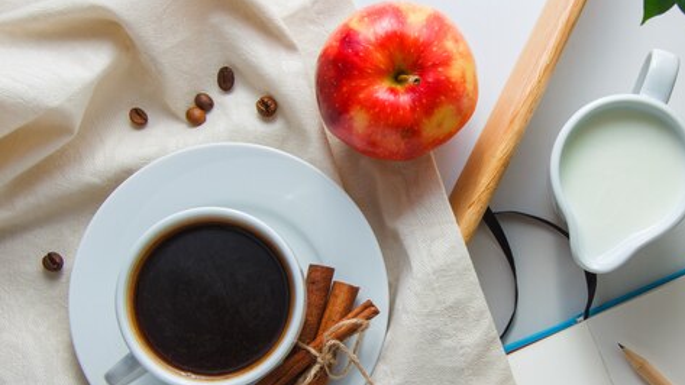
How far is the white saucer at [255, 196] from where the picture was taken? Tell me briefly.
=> Looks like 24.2 inches.
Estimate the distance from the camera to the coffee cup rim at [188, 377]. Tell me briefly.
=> Somewhere near 22.9 inches.
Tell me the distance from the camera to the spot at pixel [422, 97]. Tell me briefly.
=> It's about 23.2 inches away.
